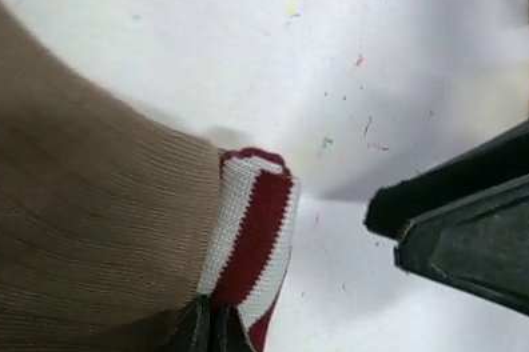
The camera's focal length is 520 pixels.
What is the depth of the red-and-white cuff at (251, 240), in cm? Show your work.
Physical size ~ 2.3 cm
Endpoints: (213, 234), (290, 247)
Size in the image = sqrt((290 - 213)**2 + (247 - 234)**2) = 78 px
Distance from the camera = focal length * physical size / size in the image = 520 * 2.3 / 78 = 15.3 cm
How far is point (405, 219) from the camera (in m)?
0.174
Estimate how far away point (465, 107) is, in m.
0.295
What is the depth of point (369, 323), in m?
0.249
